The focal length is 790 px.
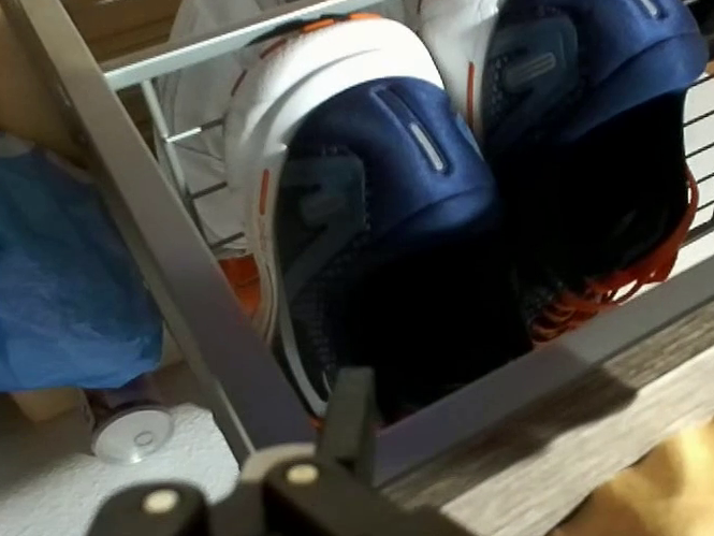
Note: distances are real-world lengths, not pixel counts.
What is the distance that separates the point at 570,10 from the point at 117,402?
0.815m

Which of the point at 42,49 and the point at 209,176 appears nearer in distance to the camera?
the point at 42,49

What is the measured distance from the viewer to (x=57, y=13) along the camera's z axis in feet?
1.107

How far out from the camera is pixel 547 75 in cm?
29.8

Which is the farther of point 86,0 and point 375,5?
point 86,0

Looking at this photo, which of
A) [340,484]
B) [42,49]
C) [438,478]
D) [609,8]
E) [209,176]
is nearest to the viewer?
[340,484]

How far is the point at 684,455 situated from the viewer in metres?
0.209

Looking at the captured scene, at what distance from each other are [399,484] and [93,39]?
2.157 feet

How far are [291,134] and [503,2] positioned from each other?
0.098m

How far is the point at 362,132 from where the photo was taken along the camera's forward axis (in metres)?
0.285

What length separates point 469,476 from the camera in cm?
17.6

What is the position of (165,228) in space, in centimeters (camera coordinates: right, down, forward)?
(-5.6, -1.1, 24.1)

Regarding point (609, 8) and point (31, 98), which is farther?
point (31, 98)

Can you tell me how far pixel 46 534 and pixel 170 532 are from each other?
95.1 centimetres

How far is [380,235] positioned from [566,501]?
11.8 centimetres

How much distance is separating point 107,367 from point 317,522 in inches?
30.91

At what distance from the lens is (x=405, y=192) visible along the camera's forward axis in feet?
0.905

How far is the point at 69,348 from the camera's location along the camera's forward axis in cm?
79.4

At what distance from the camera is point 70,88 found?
0.298 metres

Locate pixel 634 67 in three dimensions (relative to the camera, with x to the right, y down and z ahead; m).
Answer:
(0.100, -0.072, 0.279)

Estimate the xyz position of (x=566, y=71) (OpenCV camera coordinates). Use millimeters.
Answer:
(78, -73, 292)

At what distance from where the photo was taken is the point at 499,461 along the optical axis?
0.178 m

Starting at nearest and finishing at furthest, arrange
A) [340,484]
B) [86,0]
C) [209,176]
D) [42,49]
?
1. [340,484]
2. [42,49]
3. [209,176]
4. [86,0]
